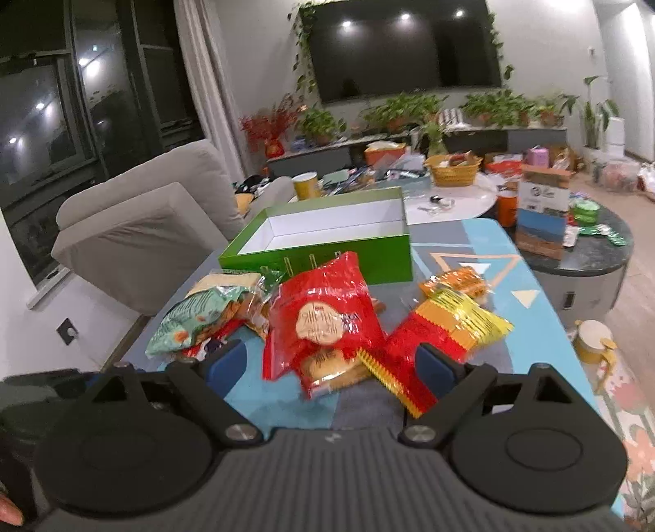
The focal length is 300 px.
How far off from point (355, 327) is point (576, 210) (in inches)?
37.31

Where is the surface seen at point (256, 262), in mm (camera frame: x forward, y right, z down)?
(425, -105, -13)

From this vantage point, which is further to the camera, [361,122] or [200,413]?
[361,122]

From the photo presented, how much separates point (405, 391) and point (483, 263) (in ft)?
0.825

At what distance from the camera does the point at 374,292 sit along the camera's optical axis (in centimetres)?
39.5

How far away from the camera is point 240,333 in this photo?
0.377 meters

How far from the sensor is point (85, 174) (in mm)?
1093

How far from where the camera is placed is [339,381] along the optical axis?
26.4 cm

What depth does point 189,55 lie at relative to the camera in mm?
1743

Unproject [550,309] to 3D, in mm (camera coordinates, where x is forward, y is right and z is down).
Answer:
(285, 256, 44)

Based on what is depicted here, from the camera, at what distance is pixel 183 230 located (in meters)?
0.599

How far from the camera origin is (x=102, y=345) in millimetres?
1064

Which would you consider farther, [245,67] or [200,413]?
[245,67]

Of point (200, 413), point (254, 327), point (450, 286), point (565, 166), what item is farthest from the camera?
point (565, 166)

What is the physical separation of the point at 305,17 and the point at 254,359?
8.788 ft

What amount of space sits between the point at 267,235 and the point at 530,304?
1.591 feet

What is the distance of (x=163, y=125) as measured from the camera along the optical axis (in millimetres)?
1696

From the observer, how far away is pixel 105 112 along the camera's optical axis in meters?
1.203

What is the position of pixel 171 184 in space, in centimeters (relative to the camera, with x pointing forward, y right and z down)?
(56.9, -34.1, -18.6)

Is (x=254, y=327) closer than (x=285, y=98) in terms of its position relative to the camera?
Yes

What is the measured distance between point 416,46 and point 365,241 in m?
2.445

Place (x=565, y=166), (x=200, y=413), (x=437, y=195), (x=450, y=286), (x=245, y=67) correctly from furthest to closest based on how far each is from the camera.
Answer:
(x=245, y=67)
(x=565, y=166)
(x=437, y=195)
(x=450, y=286)
(x=200, y=413)

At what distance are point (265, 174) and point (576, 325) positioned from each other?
2.435 metres
